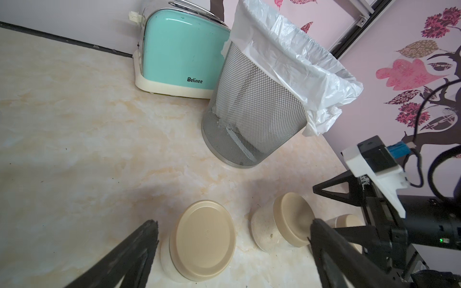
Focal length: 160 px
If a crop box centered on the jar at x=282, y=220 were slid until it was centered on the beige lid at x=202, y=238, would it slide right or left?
left
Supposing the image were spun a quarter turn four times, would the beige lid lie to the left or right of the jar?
left
